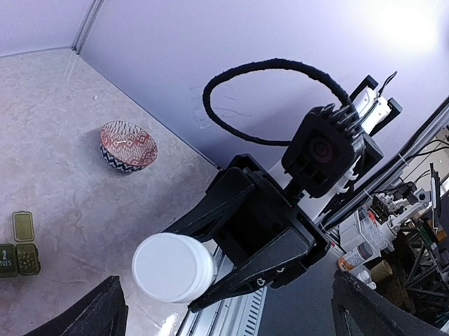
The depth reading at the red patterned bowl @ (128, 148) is 479 millimetres.
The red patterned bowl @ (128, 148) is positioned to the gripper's left.
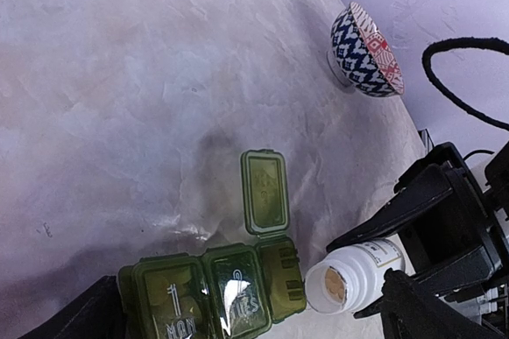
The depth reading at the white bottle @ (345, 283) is 117 millimetres.
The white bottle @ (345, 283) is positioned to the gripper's right.
